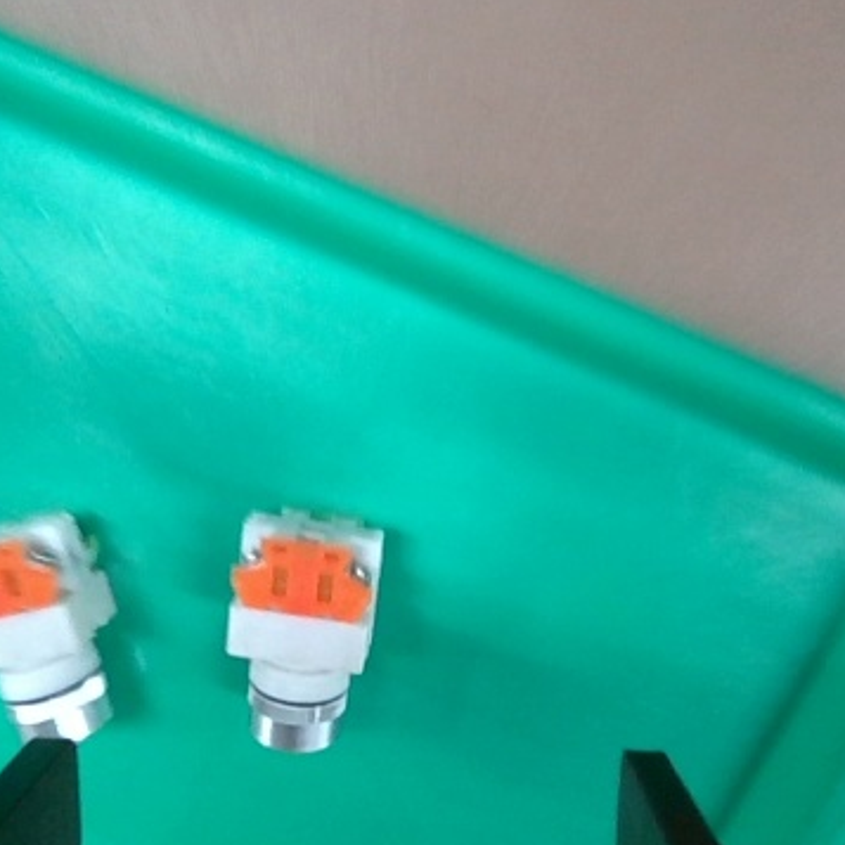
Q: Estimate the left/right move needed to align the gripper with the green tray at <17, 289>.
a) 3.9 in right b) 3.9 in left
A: b
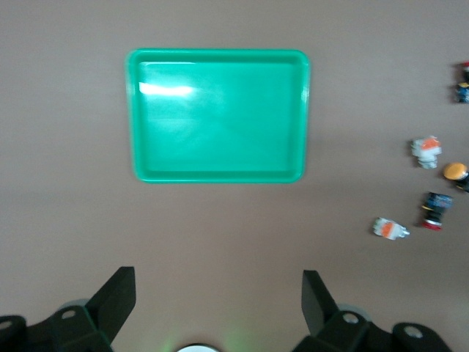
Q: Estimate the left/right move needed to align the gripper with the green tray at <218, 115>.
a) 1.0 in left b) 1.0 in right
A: a
